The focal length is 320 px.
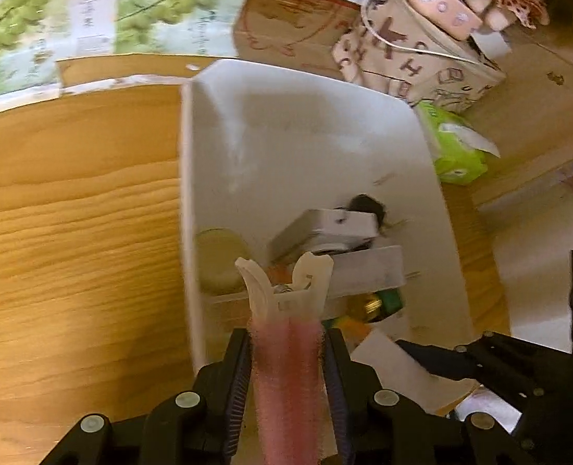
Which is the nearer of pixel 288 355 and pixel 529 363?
pixel 288 355

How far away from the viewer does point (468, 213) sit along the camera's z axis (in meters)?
0.453

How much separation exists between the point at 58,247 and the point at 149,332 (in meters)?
0.108

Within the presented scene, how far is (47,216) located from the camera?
0.224 m

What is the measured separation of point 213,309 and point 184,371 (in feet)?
0.190

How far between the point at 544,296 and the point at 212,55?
589mm

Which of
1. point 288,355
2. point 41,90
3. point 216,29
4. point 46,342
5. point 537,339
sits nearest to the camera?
point 288,355

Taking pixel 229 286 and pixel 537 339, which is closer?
pixel 229 286

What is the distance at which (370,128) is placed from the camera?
0.362m

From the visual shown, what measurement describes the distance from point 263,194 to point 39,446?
317 mm

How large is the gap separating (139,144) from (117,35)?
0.581ft

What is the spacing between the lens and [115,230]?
0.247 meters

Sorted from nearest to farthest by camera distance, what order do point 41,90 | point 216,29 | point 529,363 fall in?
point 529,363 < point 41,90 < point 216,29

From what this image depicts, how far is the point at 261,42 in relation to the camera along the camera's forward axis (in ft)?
1.272

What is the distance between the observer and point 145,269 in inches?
9.74

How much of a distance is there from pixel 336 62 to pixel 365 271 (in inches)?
13.42

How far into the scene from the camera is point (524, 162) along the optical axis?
1.219 feet

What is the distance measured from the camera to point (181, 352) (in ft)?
0.778

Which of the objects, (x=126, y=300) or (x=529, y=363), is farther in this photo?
(x=126, y=300)

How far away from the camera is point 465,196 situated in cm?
46.4

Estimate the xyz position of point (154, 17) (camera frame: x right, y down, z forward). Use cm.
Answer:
(-15.9, -26.8, 30.5)

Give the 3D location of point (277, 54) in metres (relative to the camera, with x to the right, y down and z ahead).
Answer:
(-0.012, -0.245, 0.391)

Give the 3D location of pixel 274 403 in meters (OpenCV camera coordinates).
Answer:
(-0.005, 0.064, 0.108)
